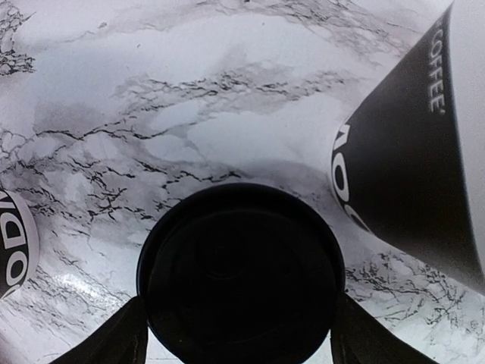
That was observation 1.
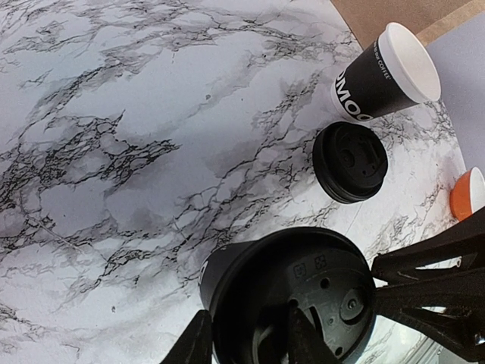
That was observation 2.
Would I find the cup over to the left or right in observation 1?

Left

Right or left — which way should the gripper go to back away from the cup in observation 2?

Left

